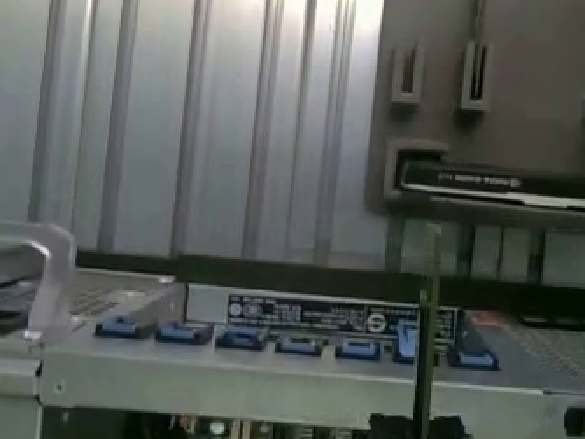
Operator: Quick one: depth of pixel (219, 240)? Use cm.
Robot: Approximately 39 cm
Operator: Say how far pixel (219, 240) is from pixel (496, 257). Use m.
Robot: Approximately 0.15 m
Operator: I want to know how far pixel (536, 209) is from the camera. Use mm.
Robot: Approximately 293 mm
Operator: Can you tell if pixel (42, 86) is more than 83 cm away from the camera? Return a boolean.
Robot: False
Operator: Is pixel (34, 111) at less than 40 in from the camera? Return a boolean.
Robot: True
